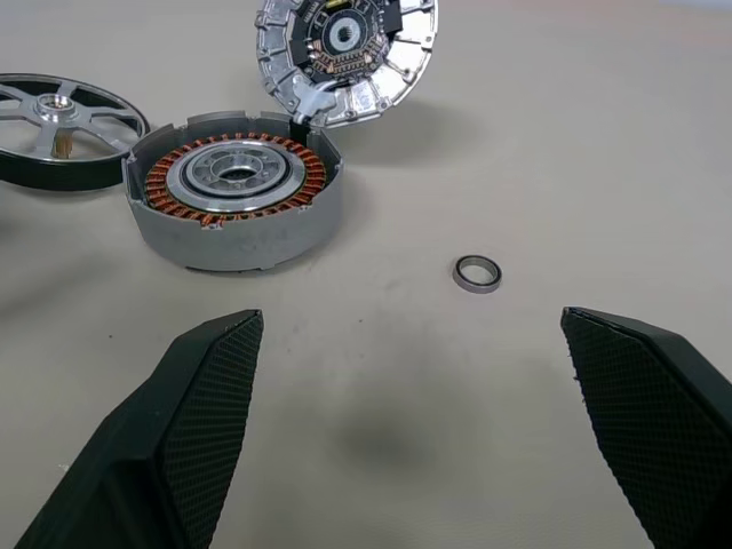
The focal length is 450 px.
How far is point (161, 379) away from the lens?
68 mm

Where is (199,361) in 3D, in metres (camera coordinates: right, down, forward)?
(-0.026, 0.013, 0.071)

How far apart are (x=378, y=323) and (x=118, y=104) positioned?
0.666 feet

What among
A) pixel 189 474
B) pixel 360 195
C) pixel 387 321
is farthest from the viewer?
pixel 360 195

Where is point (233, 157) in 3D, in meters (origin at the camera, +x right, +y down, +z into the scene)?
(-0.060, -0.055, 0.204)

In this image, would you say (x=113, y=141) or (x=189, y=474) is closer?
(x=189, y=474)

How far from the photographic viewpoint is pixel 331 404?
14.1 cm

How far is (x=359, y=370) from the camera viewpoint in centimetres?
15.4

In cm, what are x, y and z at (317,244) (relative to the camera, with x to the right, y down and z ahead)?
(-2.2, -1.5, 20.6)

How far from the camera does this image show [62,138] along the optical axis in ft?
0.719

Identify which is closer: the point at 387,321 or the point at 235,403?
the point at 235,403

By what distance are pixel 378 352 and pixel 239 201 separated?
82 mm

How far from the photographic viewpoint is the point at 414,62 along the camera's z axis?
0.682 feet

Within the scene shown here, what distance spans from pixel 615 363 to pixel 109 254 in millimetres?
196

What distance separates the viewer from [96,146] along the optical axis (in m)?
0.236

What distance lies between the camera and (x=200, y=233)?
17.0 centimetres

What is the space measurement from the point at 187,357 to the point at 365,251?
0.134 metres

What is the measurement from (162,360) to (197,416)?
0.038 ft

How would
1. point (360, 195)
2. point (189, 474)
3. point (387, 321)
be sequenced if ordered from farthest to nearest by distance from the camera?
point (360, 195), point (387, 321), point (189, 474)

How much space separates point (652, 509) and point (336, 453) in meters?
0.076

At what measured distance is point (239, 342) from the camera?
88 millimetres

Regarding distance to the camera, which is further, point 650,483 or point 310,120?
point 310,120

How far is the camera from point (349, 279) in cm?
18.8
